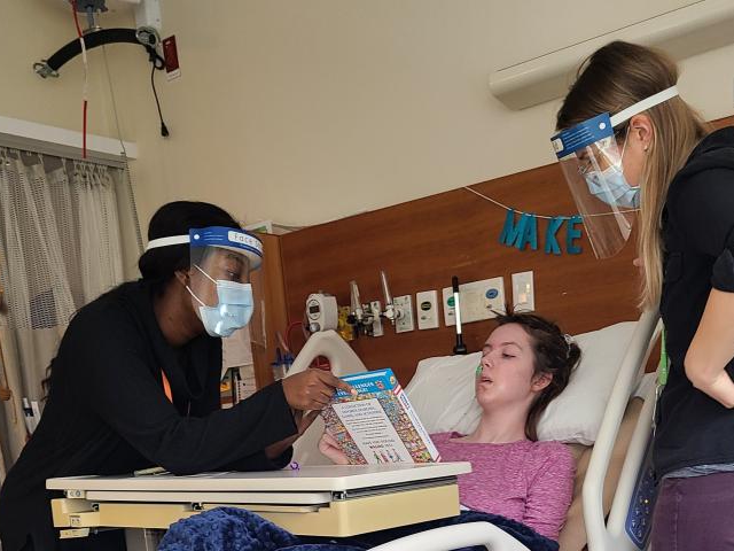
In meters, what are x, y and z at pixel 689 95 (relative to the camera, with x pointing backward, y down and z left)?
(-2.38, -0.55, -0.99)

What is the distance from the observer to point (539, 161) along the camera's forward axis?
2.71 m

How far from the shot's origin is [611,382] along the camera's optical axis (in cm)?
217

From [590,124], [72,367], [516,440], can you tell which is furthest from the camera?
[516,440]

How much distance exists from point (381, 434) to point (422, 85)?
170 centimetres

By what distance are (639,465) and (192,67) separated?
9.86 ft

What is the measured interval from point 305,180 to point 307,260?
0.37m

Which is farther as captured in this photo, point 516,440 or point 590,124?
point 516,440

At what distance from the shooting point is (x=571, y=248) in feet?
8.38

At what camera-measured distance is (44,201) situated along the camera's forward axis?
148 inches

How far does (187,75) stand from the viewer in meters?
3.92

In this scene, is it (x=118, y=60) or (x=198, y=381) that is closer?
(x=198, y=381)

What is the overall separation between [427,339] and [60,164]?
6.94 ft

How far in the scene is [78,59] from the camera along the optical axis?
13.6 ft

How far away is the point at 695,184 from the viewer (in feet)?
3.86

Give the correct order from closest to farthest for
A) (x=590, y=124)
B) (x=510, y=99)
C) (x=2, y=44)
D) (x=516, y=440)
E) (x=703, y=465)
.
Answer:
(x=703, y=465) → (x=590, y=124) → (x=516, y=440) → (x=510, y=99) → (x=2, y=44)

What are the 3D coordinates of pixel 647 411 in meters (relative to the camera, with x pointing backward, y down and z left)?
(-1.75, 0.31, -0.63)

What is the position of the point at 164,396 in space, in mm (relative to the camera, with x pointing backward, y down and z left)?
(-1718, 262, 438)

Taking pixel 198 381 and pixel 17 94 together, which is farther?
pixel 17 94

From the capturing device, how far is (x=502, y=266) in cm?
273

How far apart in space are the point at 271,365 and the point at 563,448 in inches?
59.9

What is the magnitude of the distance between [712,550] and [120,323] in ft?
4.25

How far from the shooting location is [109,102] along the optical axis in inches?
167
